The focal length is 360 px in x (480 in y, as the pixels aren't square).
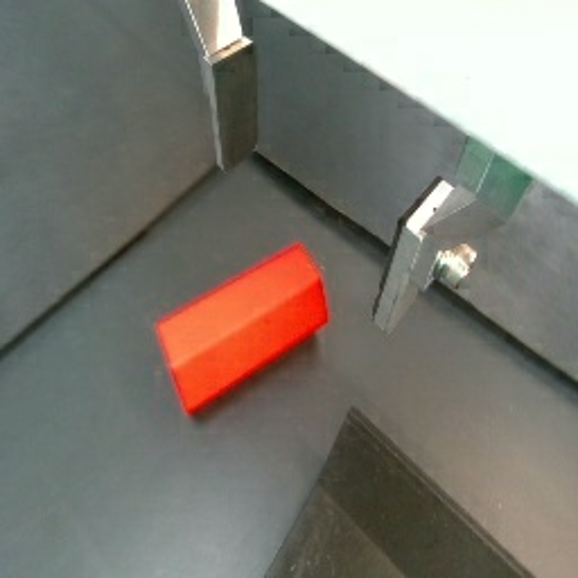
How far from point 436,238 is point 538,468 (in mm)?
182

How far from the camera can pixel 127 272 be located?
28.4cm

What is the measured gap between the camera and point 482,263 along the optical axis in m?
0.256

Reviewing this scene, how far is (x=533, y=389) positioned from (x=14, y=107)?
38.8 cm

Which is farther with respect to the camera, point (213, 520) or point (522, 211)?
point (522, 211)

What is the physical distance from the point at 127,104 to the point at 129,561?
248 millimetres

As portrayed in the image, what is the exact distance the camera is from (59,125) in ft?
0.851

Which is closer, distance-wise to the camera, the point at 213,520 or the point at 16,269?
the point at 213,520

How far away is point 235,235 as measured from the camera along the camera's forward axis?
0.304 m

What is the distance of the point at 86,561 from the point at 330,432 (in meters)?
0.148

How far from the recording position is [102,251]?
0.914ft

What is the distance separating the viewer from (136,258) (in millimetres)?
291

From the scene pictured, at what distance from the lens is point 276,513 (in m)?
0.202

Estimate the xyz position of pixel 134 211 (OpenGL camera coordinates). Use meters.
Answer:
(-0.123, 0.050, -0.292)

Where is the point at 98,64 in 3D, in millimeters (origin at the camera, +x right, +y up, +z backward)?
(-144, 133, -274)

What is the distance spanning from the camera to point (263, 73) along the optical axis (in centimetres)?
33.9

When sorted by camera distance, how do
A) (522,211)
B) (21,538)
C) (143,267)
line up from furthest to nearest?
(143,267) → (522,211) → (21,538)

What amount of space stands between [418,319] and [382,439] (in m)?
0.103

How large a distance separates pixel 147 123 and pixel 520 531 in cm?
33.9

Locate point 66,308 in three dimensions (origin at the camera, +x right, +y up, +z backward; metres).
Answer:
(-0.164, -0.010, -0.267)

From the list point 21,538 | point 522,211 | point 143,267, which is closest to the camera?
point 21,538

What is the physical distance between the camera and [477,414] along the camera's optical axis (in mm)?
231

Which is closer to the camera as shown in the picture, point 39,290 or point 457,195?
point 457,195
